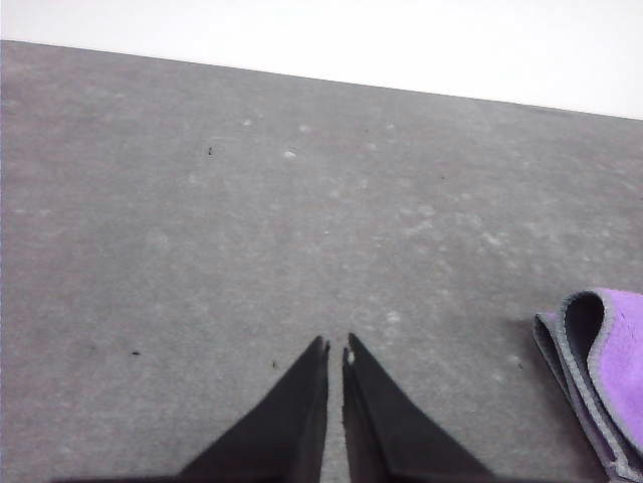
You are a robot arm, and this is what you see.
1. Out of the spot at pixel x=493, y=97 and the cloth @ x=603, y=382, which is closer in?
The cloth @ x=603, y=382
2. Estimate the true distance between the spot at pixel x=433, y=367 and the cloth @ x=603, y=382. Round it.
0.09 m
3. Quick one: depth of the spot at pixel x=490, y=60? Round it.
0.70 m
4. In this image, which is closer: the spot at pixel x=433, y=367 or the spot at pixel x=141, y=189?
The spot at pixel x=433, y=367
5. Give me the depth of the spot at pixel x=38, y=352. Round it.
0.24 m
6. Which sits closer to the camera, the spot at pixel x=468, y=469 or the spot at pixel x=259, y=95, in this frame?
The spot at pixel x=468, y=469
